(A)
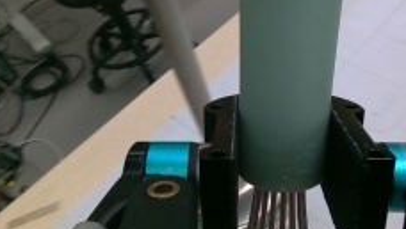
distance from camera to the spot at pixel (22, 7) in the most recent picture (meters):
2.1
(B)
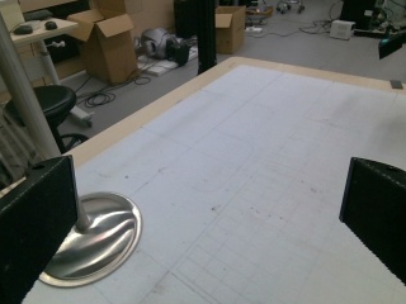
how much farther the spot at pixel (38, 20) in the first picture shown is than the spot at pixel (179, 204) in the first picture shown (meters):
1.9
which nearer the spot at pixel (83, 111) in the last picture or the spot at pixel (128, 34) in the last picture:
spot at pixel (83, 111) in the last picture
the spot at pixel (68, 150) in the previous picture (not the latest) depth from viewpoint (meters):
1.4
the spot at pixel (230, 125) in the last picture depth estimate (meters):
0.5
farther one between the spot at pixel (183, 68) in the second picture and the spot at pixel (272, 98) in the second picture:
spot at pixel (183, 68) in the second picture
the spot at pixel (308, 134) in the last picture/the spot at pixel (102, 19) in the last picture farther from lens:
spot at pixel (102, 19) in the last picture
